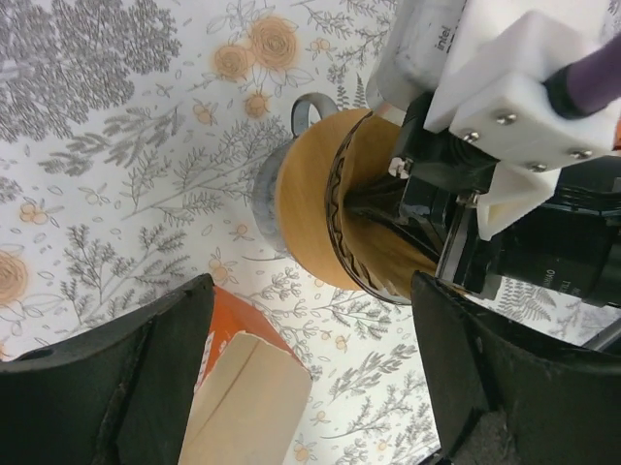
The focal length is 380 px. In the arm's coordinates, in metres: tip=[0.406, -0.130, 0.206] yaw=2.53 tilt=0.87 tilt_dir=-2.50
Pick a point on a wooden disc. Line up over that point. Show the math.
Wooden disc: pixel (305, 170)
Going straight down, the gripper lands at: (234, 246)
Error right in the image ≈ 0.025 m
Error up in the image ≈ 0.054 m
Image right, in the arm's axes = (cos(yaw), sin(yaw)) = (cos(2.53), sin(2.53)) = (-0.819, 0.574)
Image up, in the arm's axes = (-sin(yaw), cos(yaw)) = (-0.574, -0.819)
Move = error right × image right + error up × image up = 0.025 × (-0.819, 0.574) + 0.054 × (-0.574, -0.819) = (-0.051, -0.030) m
New position = tip + move = (0.406, -0.130) + (-0.051, -0.030) = (0.355, -0.160) m
Distance to move = √((-0.051)² + (-0.030)²) = 0.059 m
Already lined up (within 0.02 m)? 0.059 ≥ 0.02, so no
